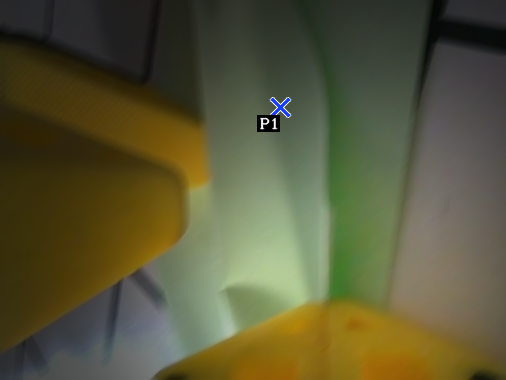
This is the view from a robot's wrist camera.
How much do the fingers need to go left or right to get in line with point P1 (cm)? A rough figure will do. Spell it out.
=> one centimetre to the left
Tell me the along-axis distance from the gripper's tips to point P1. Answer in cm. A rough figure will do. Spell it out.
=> three centimetres
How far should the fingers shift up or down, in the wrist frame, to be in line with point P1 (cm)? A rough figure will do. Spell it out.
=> four centimetres up
